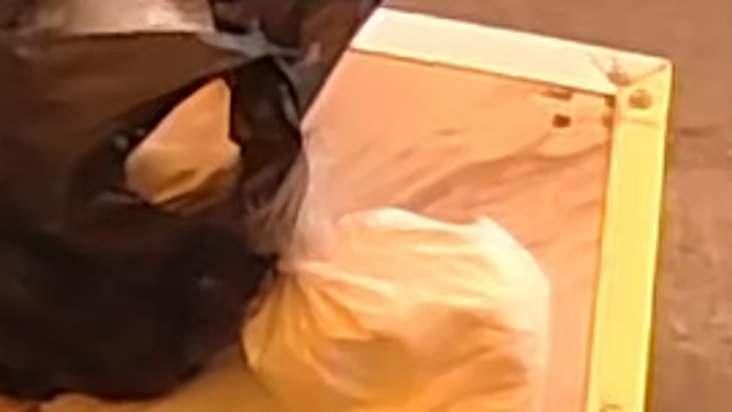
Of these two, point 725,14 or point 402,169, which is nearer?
point 402,169

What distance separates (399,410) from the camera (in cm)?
67.2

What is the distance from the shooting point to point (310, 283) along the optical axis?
0.654 m

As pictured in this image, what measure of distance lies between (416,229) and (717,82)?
3.348ft

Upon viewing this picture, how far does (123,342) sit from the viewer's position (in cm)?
64.8

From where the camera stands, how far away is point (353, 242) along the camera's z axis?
0.667m

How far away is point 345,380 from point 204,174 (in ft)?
0.332

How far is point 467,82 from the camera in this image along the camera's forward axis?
77.1cm

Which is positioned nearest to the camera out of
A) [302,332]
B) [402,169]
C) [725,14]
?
[302,332]

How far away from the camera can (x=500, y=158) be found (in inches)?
29.81

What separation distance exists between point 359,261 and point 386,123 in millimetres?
111

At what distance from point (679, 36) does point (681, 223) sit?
201 millimetres

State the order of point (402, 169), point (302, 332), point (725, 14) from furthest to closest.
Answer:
point (725, 14) > point (402, 169) > point (302, 332)

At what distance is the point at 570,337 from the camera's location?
723mm

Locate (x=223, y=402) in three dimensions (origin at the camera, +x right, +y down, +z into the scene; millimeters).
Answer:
(-59, 82, 689)

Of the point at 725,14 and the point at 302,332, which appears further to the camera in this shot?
the point at 725,14

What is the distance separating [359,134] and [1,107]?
0.227 m

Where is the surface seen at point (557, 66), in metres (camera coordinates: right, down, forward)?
(0.089, -0.065, 0.780)

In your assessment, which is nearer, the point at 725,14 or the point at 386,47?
the point at 386,47

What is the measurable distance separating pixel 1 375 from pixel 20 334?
31 mm

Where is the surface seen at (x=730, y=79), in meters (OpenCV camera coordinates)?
(0.355, -0.123, 1.642)

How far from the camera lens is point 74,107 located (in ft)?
1.775

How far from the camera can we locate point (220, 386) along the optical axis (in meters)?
0.691
